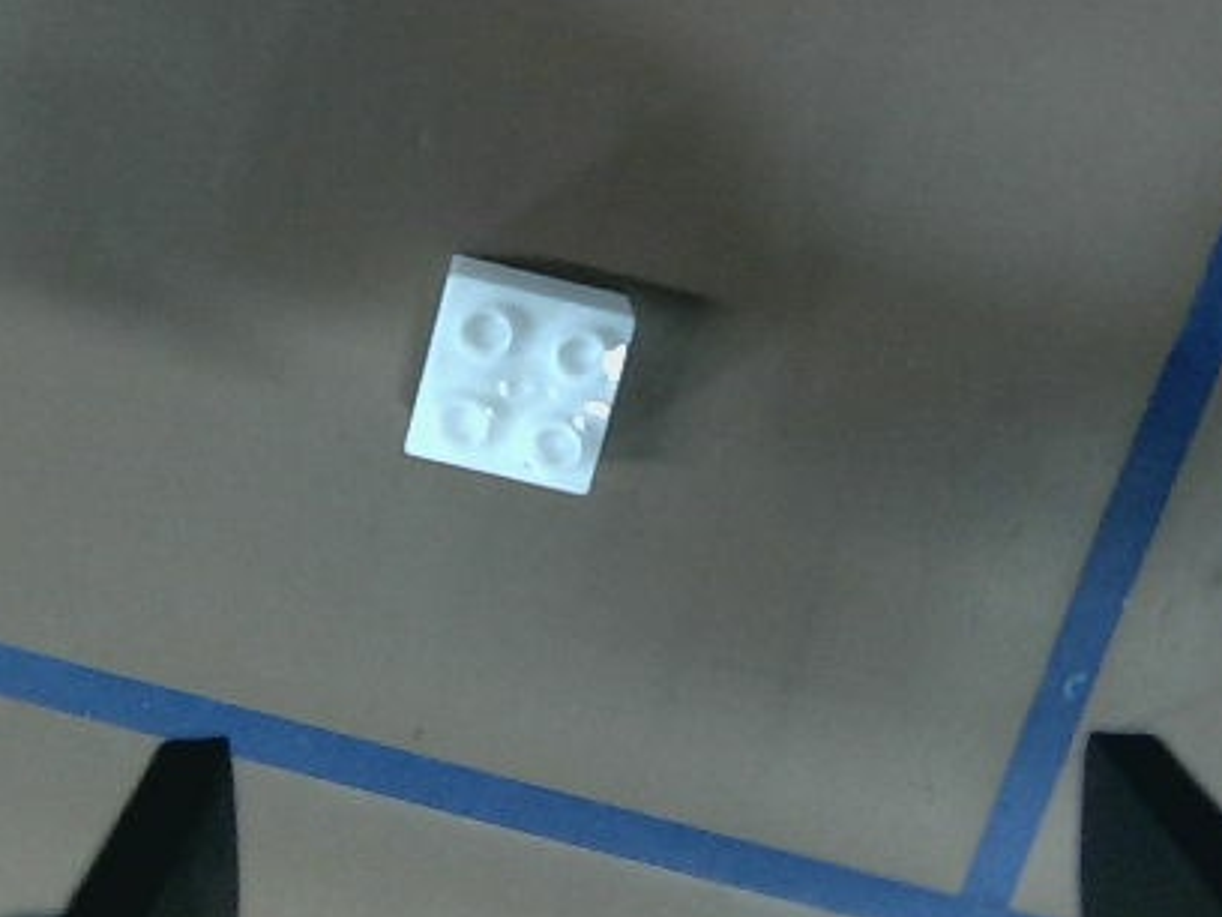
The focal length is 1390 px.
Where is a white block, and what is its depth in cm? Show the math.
Location: (531, 346)
Edge pixels: (498, 476), (545, 277)
Span in the image = √((545 - 498)² + (476 - 277)²) = 204 px
Real span ≈ 3.4 cm
Distance = focal length × real span / span in the image = 1390 × 3.4 / 204 = 23.2 cm
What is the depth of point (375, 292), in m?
0.245
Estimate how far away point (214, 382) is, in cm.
24.7
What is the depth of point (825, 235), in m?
0.244
